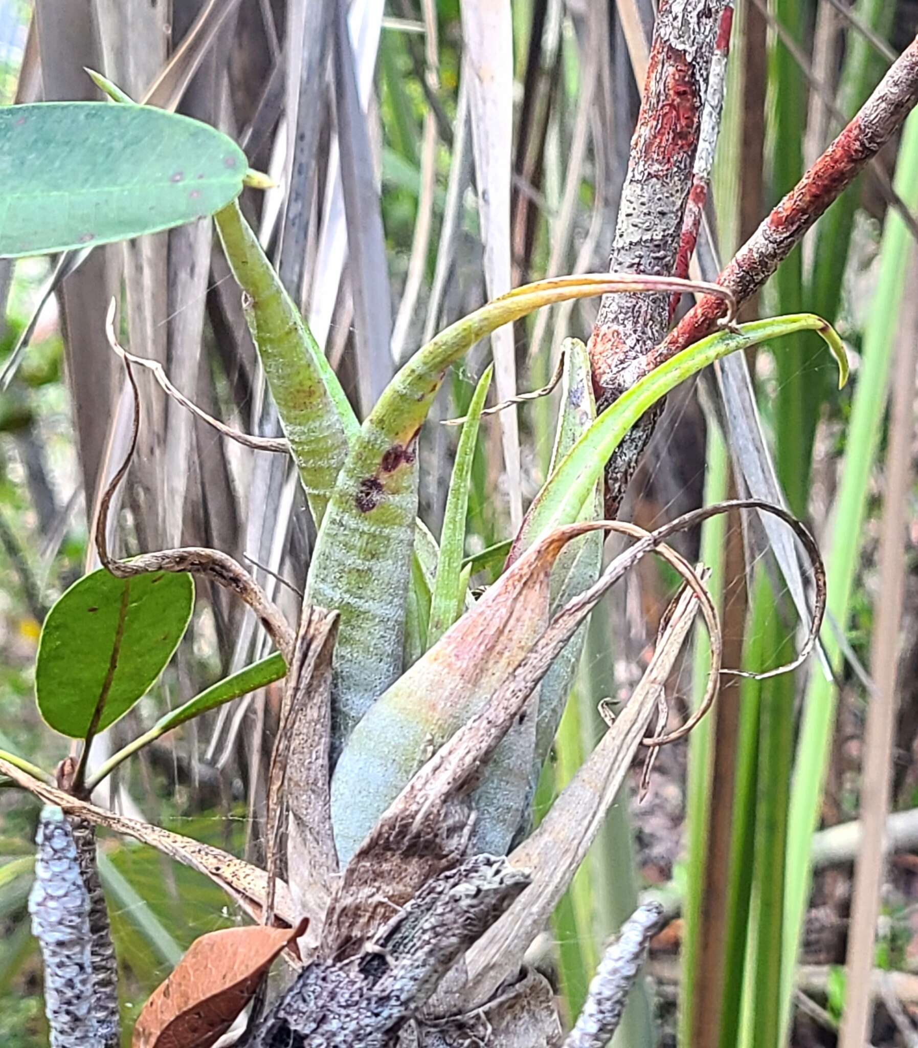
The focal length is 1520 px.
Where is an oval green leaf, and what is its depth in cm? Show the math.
Position in the image: (108, 646)
Edges: (45, 719), (171, 574)
Apparent size = sqrt((171 - 45)**2 + (719 - 574)**2) = 192 px
Real size ~ 4.8 cm
Distance = focal length * real size / apparent size = 1520 * 4.8 / 192 = 38.0 cm
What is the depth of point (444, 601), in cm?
32.9
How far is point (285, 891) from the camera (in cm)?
32.4
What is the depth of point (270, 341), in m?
0.31
